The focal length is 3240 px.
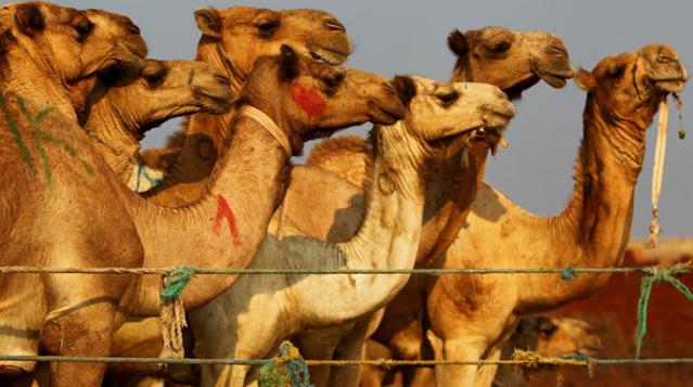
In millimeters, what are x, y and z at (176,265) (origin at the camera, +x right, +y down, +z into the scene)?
(-793, 334, 15078)

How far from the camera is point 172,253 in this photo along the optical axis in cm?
1509

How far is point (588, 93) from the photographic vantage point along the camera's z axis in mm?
22891

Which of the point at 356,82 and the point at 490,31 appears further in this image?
the point at 490,31

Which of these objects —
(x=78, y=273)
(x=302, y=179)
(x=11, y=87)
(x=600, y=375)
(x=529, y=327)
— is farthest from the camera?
(x=600, y=375)

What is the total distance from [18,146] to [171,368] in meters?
4.05

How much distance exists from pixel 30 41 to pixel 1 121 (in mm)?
2585

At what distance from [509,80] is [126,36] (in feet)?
16.0

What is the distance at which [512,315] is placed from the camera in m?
22.2

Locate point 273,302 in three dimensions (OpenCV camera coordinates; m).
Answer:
(-0.39, 0.58, 17.22)

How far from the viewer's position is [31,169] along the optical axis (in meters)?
14.0

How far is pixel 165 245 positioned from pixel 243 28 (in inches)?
249

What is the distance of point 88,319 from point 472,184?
7.38 meters

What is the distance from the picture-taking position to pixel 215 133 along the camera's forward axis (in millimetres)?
20250

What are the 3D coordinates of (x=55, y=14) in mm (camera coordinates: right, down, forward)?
(-1541, -949, 17156)

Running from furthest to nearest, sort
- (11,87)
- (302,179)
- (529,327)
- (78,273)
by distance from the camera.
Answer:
(529,327) → (302,179) → (11,87) → (78,273)

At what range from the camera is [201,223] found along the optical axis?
1537 centimetres

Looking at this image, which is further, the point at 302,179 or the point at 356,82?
the point at 302,179

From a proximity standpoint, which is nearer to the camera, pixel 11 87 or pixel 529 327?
pixel 11 87

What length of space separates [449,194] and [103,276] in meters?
7.08

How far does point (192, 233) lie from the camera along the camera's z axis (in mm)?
15258

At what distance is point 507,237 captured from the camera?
2256cm

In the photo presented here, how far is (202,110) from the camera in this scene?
17.9 m
